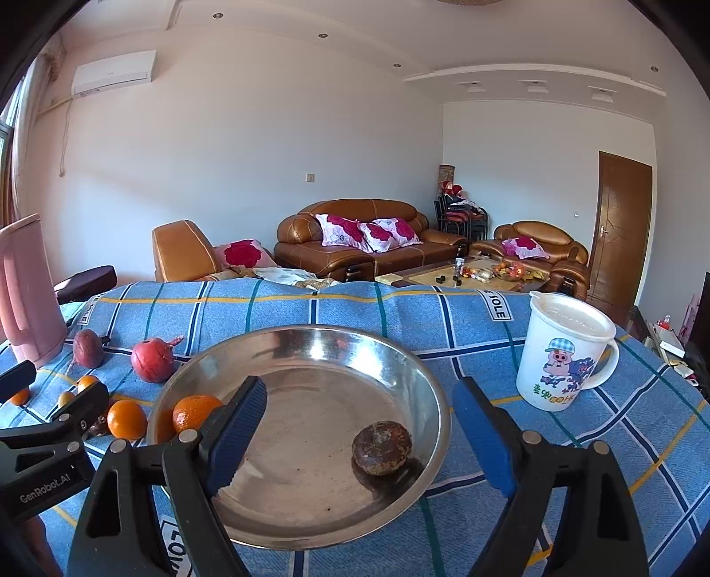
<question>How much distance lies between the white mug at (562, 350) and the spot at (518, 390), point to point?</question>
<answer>The distance from the white mug at (562, 350) to the spot at (518, 390) is 0.08 m.</answer>
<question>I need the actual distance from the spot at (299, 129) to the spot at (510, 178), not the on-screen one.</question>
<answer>As the crow flies, the spot at (299, 129) to the spot at (510, 178) is 3.02 m.</answer>
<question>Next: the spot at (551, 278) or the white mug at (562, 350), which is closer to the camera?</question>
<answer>Of the spot at (551, 278) and the white mug at (562, 350), the camera is closer to the white mug at (562, 350).</answer>
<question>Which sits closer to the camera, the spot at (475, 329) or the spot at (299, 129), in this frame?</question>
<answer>Of the spot at (475, 329) and the spot at (299, 129), the shallower in depth is the spot at (475, 329).</answer>
